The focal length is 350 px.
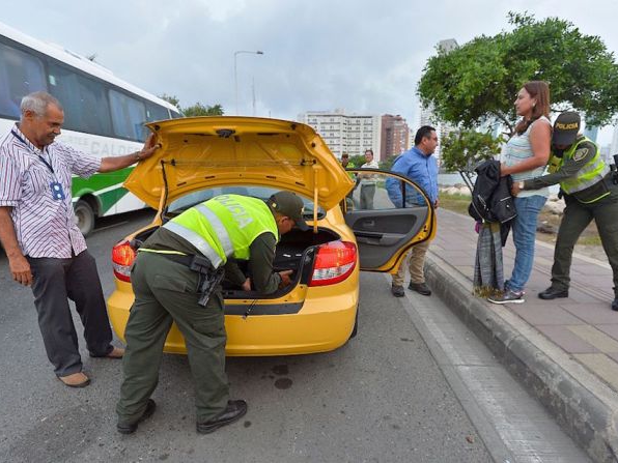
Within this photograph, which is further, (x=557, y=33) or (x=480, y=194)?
(x=557, y=33)

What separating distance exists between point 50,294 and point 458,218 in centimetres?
908

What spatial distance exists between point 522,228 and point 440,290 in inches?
51.3

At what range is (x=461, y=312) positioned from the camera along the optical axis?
3.44 meters

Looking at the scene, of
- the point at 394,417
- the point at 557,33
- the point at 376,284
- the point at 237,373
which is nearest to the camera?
the point at 394,417

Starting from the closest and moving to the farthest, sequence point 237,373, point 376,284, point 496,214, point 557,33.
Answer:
point 237,373 < point 496,214 < point 376,284 < point 557,33

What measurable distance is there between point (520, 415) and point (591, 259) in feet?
13.2

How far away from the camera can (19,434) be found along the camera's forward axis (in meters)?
1.93

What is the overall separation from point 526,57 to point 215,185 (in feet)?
34.3

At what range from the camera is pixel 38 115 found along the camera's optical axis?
2177 mm

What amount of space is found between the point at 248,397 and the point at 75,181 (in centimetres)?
573

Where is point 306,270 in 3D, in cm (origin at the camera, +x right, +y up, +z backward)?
(-2, -25, -225)

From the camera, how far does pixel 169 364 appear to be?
260cm

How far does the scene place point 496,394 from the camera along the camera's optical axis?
2310mm

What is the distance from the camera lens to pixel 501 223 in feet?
10.1

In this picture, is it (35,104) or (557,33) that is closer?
(35,104)

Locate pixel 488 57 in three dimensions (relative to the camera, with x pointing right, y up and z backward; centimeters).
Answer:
(483, 468, -944)

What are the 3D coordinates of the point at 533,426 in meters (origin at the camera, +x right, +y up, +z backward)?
(1.29, -1.12, -2.02)

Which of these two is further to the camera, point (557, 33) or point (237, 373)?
point (557, 33)

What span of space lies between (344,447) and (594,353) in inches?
73.6

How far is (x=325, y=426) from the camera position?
201 cm

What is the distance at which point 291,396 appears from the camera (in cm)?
228

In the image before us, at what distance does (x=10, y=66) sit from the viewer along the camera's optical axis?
5.22m
